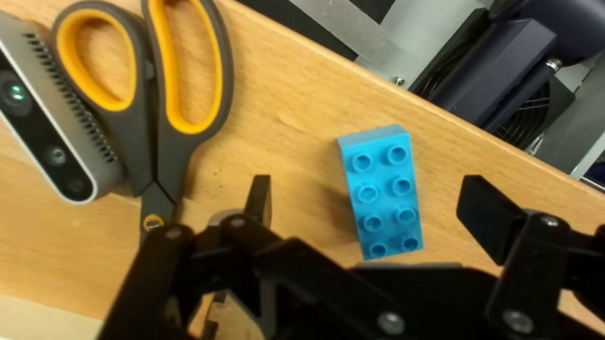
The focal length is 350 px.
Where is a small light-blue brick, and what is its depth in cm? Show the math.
Position in the image: (385, 198)
Endpoints: (350, 199), (415, 185)
Size in the image = √((415 − 350)² + (199 − 185)²) = 66 px
Real size ≈ 3.4 cm
Distance from the camera = focal length × real size / size in the image = 350 × 3.4 / 66 = 18.0 cm
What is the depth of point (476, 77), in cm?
30.3
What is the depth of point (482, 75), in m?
0.301
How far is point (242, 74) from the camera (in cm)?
17.7
